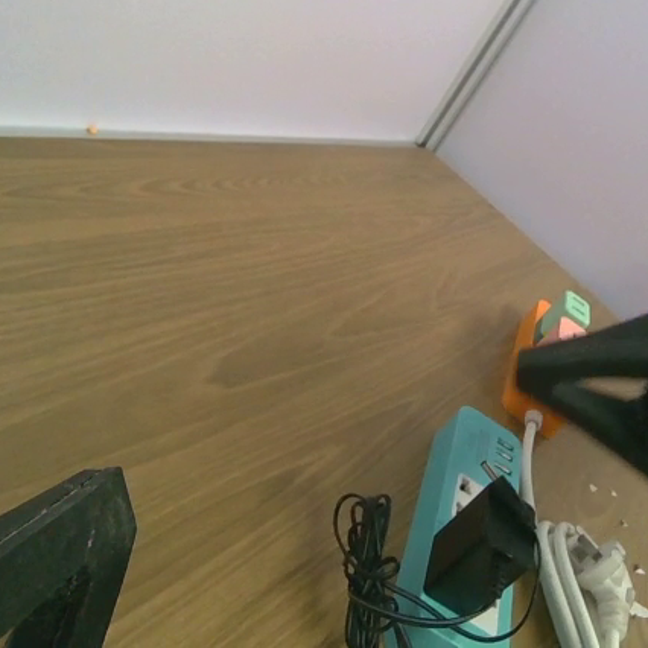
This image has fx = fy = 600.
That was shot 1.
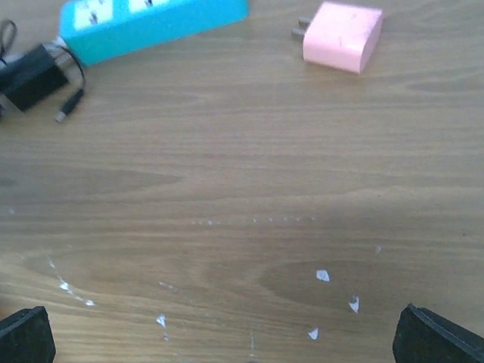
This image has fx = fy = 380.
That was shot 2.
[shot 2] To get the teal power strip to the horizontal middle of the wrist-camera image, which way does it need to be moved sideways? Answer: right
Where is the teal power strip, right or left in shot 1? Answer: right
